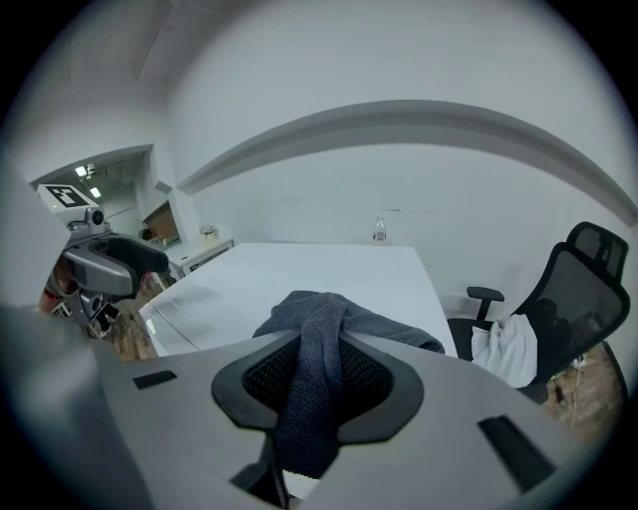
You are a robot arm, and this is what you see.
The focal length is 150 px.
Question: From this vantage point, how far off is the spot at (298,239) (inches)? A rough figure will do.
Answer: 43 inches

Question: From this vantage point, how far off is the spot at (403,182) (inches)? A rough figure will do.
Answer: 26 inches

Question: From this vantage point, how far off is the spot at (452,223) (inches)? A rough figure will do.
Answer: 24 inches

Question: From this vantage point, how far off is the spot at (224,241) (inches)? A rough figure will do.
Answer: 55 inches

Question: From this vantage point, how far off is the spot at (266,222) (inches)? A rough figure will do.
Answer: 46 inches

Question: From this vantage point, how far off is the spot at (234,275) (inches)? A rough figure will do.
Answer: 9 inches

